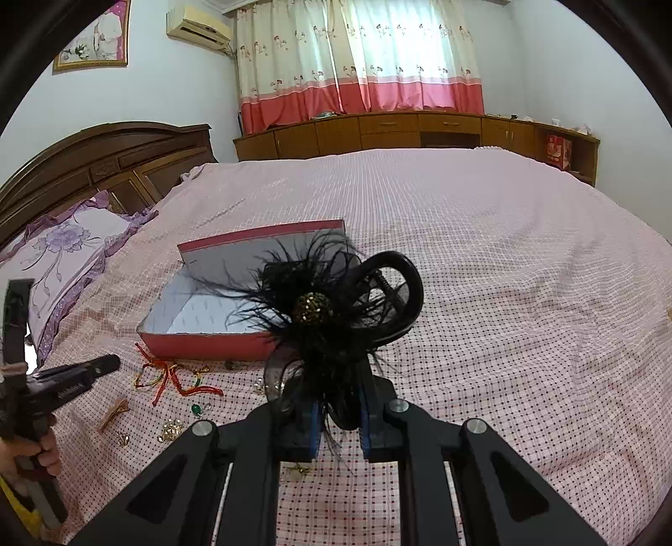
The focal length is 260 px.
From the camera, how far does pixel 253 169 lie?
42.76 inches

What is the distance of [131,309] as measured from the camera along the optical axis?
36.2cm

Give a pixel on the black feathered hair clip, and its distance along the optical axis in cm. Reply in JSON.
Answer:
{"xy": [324, 311], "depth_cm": 10.7}

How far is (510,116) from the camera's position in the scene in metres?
1.744

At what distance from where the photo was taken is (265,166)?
110.4 cm

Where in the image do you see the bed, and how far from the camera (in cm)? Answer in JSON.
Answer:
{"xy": [504, 260], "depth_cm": 31.4}

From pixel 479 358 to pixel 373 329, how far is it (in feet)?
0.547

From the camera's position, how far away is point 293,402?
82mm

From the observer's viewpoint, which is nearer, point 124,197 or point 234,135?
point 124,197

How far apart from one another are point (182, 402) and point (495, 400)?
29.2cm

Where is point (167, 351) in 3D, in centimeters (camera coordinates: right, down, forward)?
(-20.7, 7.3, 26.1)

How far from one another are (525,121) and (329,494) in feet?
8.345

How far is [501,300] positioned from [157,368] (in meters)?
0.427

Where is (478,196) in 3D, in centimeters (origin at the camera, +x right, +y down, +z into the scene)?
(33.8, -22.7, 51.9)

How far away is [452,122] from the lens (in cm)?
170.6

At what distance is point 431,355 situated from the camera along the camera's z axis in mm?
228

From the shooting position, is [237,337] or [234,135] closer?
[237,337]

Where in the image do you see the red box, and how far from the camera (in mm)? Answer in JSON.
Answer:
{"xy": [202, 346], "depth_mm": 246}

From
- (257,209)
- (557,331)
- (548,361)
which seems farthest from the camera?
(257,209)

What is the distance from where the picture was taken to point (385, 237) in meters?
0.422
